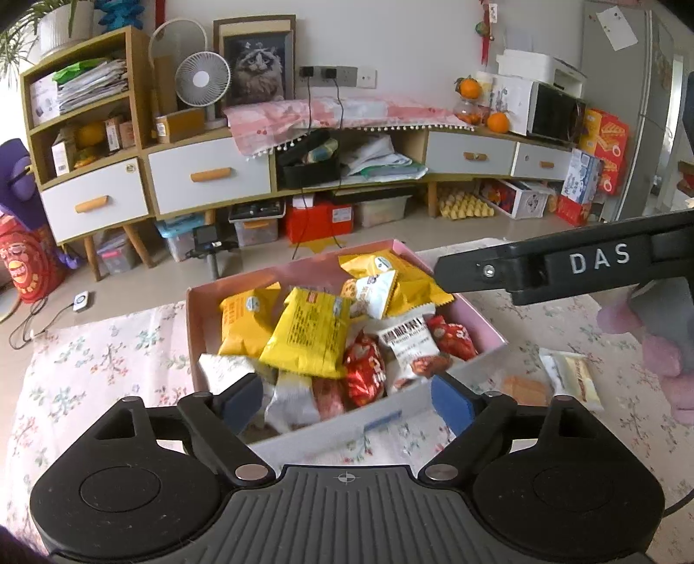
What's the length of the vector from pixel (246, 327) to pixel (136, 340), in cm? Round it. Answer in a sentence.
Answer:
The distance separating pixel (246, 327) and pixel (136, 340) is roughly 16 centimeters.
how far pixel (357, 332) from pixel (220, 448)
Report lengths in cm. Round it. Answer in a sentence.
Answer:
Taking depth into account, pixel (357, 332) and pixel (220, 448) are 20 centimeters apart.
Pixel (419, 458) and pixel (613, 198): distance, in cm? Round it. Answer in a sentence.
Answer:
Measured point to point, pixel (419, 458) and pixel (613, 198) are 201 centimeters apart.
